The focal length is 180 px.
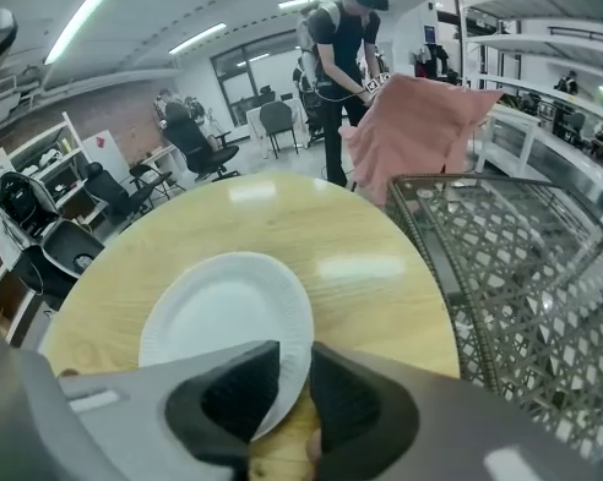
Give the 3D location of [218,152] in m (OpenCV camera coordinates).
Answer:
(-1.028, -1.117, 2.072)

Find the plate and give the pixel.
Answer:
(215, 320)

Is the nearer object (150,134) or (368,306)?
(368,306)

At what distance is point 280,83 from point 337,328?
17.670 ft

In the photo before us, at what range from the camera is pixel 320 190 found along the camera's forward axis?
0.28m

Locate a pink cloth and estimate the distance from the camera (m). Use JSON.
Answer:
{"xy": [411, 124], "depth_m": 0.561}

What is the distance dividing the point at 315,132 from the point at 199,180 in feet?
7.04

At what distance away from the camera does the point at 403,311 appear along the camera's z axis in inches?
5.20

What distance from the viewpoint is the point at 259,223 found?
256 millimetres

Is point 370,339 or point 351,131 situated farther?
point 351,131

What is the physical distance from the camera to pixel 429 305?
0.425 ft

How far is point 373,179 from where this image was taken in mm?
876

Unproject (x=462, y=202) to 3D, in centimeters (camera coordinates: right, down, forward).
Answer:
(33.6, -8.4, 30.9)

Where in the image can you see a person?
(342, 55)

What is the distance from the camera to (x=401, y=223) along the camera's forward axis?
0.30 metres

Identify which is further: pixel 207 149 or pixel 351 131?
pixel 207 149

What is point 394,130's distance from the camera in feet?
2.01

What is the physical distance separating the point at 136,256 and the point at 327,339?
0.36 meters

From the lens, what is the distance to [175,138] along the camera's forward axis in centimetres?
175.9

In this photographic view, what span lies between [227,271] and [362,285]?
120mm
